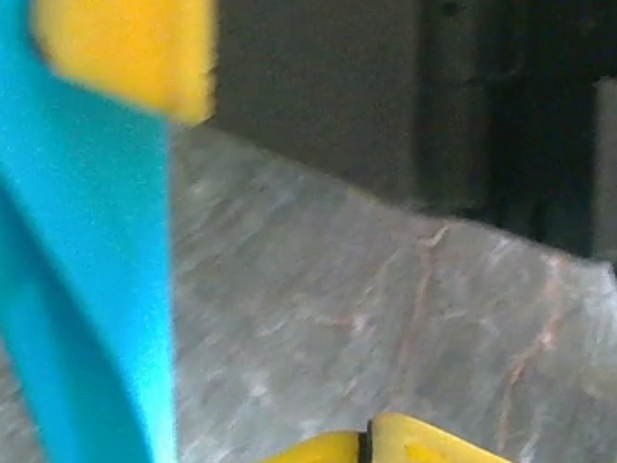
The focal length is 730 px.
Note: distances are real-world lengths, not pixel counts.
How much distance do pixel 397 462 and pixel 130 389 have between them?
0.240 feet

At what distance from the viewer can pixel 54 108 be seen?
0.13m

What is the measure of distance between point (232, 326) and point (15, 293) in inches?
1.92

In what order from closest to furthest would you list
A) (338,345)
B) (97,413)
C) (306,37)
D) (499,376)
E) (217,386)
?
(306,37), (97,413), (217,386), (338,345), (499,376)

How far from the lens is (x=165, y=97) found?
0.11 m

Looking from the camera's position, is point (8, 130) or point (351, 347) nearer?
point (8, 130)

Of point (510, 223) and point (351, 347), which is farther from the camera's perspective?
point (351, 347)

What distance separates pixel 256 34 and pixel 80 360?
0.07m

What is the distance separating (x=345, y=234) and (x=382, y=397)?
4.6 centimetres

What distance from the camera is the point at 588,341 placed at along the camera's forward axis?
0.29 m

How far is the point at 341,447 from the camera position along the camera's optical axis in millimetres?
84

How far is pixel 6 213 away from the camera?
0.12m

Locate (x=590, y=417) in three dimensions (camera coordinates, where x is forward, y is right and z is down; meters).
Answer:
(0.291, 0.114, 0.076)

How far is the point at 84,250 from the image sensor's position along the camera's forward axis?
13.3 centimetres

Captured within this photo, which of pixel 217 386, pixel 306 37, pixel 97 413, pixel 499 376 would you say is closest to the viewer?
pixel 306 37

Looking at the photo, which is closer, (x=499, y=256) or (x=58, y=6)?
(x=58, y=6)

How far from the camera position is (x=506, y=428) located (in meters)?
0.24

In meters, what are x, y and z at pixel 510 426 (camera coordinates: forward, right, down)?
(0.245, 0.069, 0.066)

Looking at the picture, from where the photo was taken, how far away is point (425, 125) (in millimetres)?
113

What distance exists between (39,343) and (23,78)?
0.04m

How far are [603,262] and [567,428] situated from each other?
208mm

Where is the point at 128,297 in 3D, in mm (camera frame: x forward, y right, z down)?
(138, -33, 12)

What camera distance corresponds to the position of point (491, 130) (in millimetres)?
117
